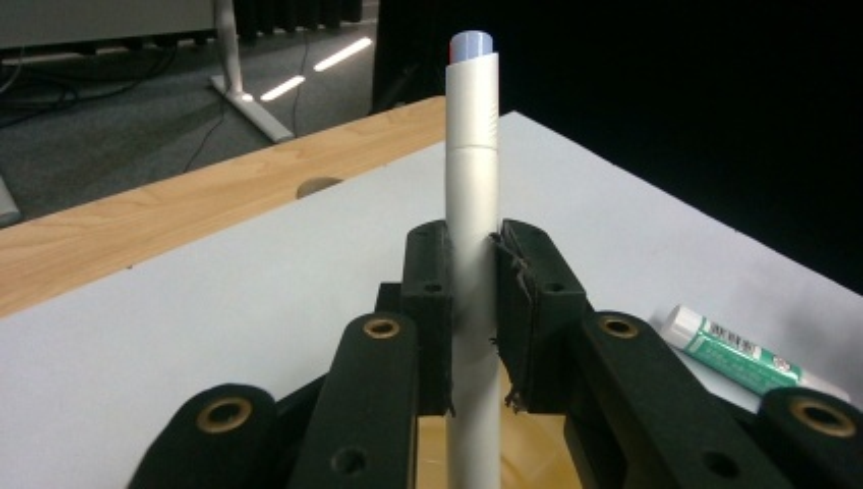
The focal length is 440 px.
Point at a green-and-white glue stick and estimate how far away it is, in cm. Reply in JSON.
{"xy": [715, 345], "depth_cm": 26.2}
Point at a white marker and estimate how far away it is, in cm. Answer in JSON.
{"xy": [471, 70], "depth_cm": 9.6}
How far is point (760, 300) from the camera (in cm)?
33.3
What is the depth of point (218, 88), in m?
1.631
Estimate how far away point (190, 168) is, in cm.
130.1
